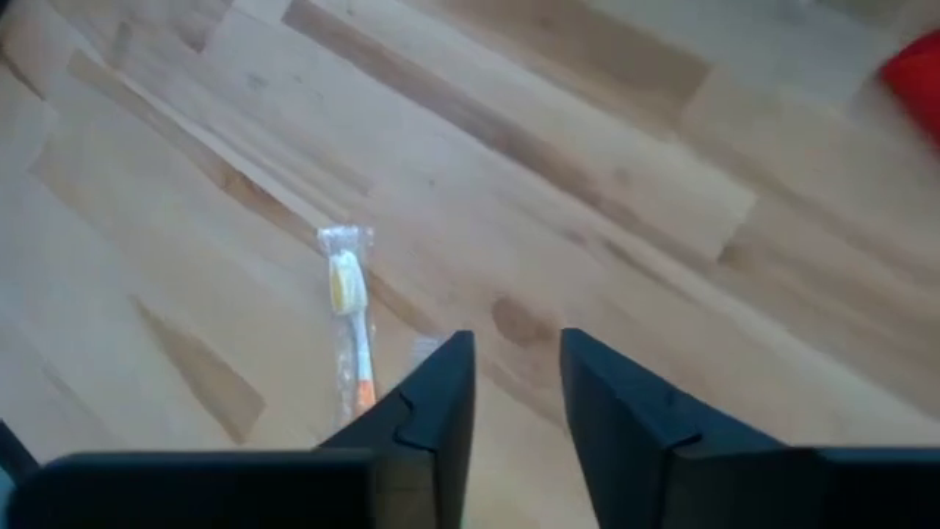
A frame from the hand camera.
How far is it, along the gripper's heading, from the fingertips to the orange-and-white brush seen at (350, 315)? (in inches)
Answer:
roughly 5.3 in
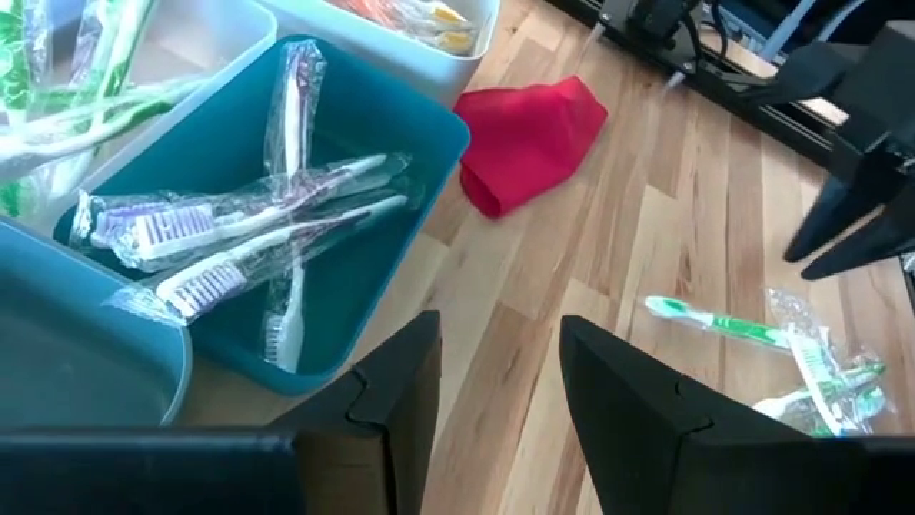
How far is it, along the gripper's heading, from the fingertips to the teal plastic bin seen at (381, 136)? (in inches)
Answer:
roughly 8.9 in
